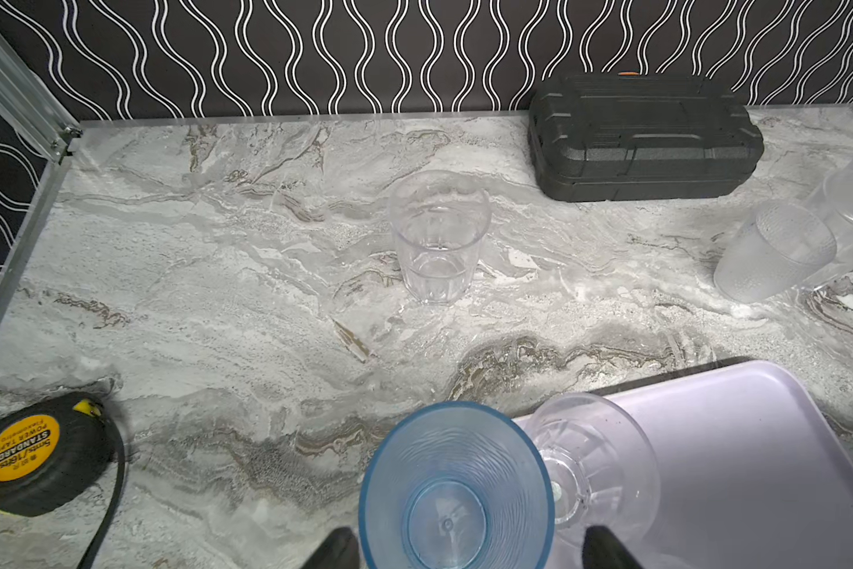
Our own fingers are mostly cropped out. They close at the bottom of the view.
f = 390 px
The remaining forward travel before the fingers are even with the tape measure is 12.8 cm.
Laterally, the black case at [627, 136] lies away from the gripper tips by 16.2 cm to the right.
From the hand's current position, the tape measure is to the left.
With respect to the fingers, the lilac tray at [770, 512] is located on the right.
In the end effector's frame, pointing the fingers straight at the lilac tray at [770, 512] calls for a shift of 23.6 cm to the right and 17.3 cm down.
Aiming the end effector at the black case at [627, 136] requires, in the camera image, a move up.
